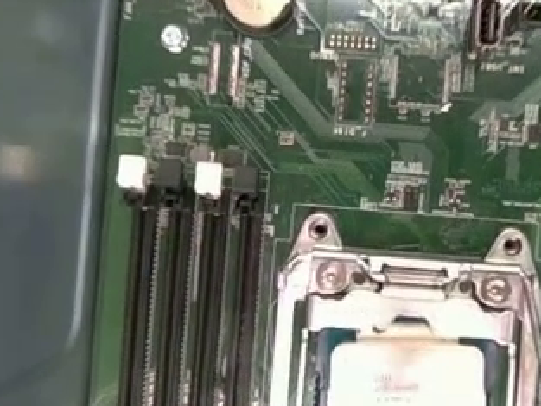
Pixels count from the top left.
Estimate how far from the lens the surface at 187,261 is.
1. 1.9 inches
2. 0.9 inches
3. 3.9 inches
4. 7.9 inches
4. 7.9 inches
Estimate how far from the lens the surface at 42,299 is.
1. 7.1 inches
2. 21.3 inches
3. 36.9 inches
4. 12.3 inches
1. 7.1 inches
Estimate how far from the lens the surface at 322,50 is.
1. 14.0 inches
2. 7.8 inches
2. 7.8 inches
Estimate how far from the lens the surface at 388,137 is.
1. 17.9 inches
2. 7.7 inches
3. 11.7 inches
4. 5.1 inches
2. 7.7 inches
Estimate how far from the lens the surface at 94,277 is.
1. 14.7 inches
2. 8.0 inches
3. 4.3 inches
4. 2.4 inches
2. 8.0 inches
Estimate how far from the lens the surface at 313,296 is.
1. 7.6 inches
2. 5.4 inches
1. 7.6 inches
